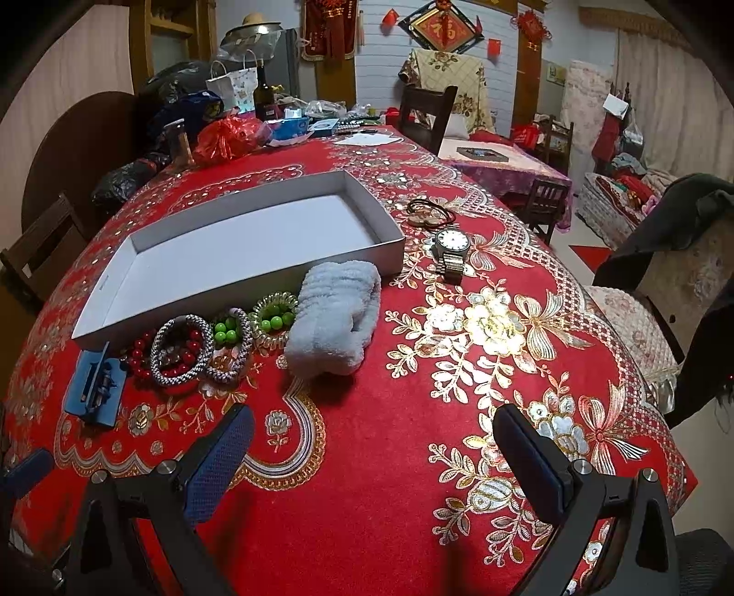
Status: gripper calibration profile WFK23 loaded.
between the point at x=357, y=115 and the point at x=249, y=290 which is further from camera The point at x=357, y=115.
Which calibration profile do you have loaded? I have calibration profile WFK23 loaded.
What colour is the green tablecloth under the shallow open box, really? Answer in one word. Red
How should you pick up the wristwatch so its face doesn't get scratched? Grip gently by the band.
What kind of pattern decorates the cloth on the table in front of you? It has flowers, leaves and bows in gold and silvery tones.
